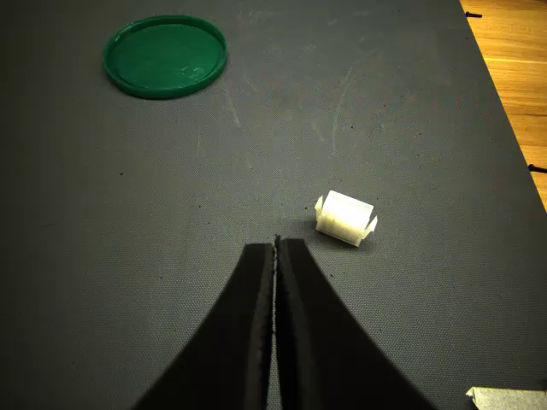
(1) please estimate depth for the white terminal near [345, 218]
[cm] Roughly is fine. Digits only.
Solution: 24
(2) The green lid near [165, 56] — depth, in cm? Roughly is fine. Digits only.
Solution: 33
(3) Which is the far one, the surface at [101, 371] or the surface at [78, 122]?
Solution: surface at [78, 122]
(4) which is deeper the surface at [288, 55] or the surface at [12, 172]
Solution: surface at [288, 55]
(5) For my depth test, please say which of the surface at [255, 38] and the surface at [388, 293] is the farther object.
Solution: surface at [255, 38]
